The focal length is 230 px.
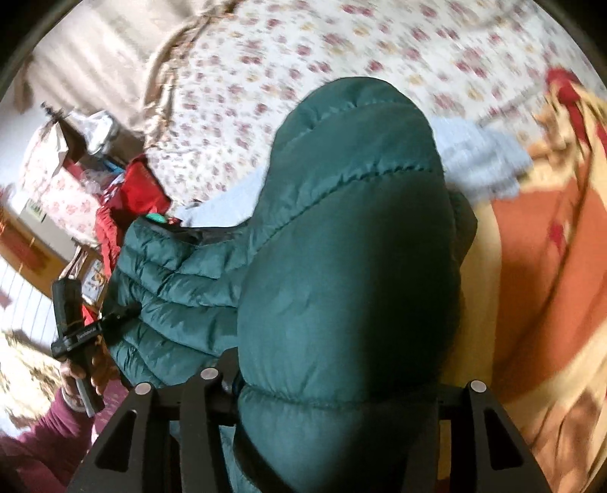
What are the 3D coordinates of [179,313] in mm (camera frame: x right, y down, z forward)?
(-129, 46, 212)

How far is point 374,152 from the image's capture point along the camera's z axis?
0.206ft

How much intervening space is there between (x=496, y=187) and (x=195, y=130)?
2.444 ft

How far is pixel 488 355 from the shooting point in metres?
0.130

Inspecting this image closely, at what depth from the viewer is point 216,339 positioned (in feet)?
0.579

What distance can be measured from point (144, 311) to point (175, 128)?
0.636 m

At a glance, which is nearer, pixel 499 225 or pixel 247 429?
pixel 247 429

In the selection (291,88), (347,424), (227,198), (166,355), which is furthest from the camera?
(227,198)

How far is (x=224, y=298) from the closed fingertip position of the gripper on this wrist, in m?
0.098

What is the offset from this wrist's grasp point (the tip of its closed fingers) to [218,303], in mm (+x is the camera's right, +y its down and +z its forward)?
(-79, -5, 68)

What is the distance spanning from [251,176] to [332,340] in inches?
20.37

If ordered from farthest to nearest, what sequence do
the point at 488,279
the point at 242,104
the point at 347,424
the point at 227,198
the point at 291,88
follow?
the point at 227,198
the point at 242,104
the point at 291,88
the point at 488,279
the point at 347,424

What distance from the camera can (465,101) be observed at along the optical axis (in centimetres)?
22.9

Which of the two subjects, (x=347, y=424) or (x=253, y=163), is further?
(x=253, y=163)

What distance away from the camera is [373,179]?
0.062m

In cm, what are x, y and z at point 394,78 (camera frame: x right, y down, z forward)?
(15.1, -32.3, 27.8)

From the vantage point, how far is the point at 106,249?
626 mm

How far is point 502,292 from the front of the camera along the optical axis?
15.3 centimetres

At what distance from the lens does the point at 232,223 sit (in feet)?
1.674

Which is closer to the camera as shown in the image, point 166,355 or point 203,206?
point 166,355

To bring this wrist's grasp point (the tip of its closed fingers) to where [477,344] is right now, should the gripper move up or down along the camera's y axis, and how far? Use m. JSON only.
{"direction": "down", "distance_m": 0.023}

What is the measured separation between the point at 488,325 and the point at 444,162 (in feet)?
0.653

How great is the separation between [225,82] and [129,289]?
1.660 feet

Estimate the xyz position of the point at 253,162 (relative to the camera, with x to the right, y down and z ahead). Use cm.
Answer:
(-12.3, -24.9, 50.1)

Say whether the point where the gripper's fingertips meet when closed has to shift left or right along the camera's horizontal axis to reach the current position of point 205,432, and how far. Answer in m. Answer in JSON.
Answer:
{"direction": "left", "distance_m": 0.027}

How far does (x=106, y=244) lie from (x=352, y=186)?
0.926 meters

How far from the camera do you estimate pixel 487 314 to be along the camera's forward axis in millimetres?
150
